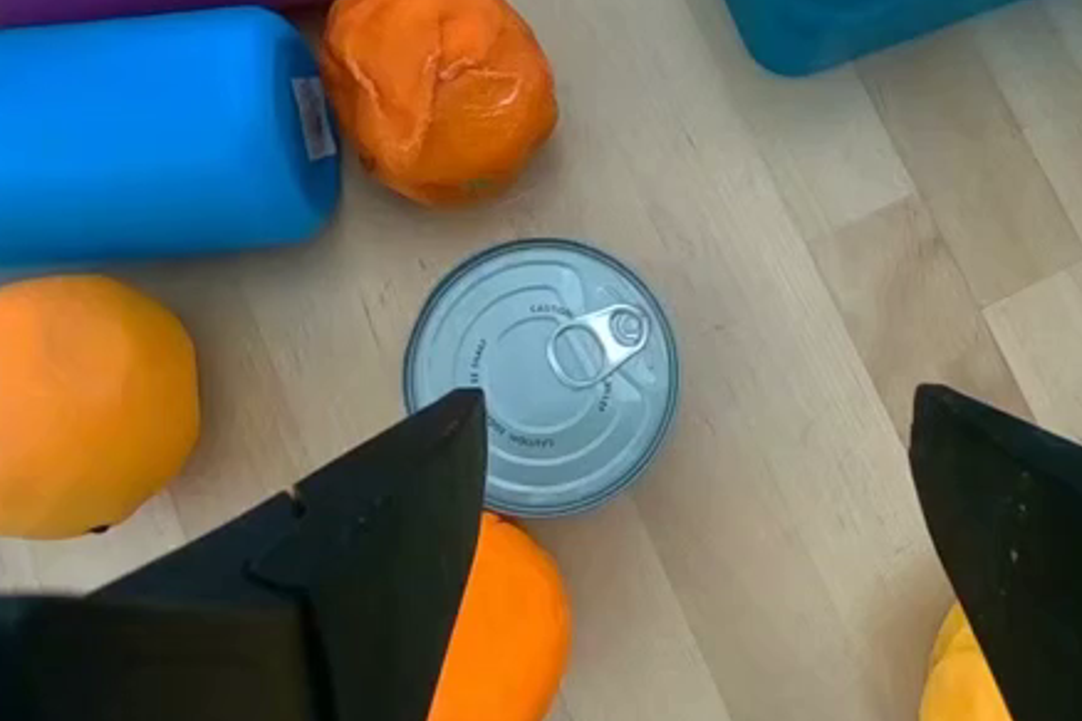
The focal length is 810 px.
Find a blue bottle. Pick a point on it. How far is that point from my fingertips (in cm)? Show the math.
Where the fingertips would meet: pixel (708, 419), depth ~ 10.9 cm
Blue bottle: pixel (73, 147), depth ~ 22.1 cm
Ahead = object depth - fingertip depth = 22.1 - 10.9 = 11.2 cm
Right of the fingertips ~ -16.5 cm
Down from the fingertips ~ -5.6 cm
Distance = sqrt(ahead**2 + right**2 + down**2) = sqrt(11.2**2 + (-16.5)**2 + (-5.6)**2) = 20.7 cm
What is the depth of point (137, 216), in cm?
23.3
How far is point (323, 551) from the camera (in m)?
0.063
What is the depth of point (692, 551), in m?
0.275
